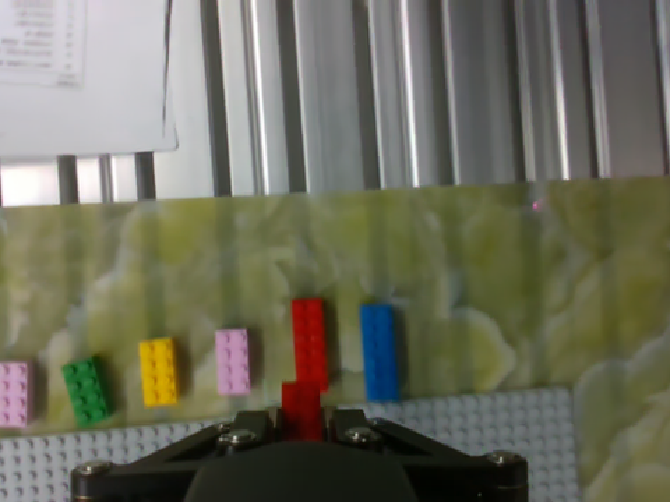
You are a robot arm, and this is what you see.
**Question:** Depth to the point at (320, 374), please.
**Answer:** 0.311m.

**Question:** Is the point at (503, 268) more distant from the camera than 0.8m?
**Answer:** No.

**Question:** Let me know the depth of the point at (74, 113).
**Answer:** 0.314m.

**Question:** Say the depth of the point at (554, 324).
**Answer:** 0.330m.

**Question:** I'd like to know the distance between the point at (554, 324) and the point at (74, 113).
**Answer:** 0.267m.

**Question:** The point at (162, 360) to the point at (307, 43), how far?
**Answer:** 0.177m.

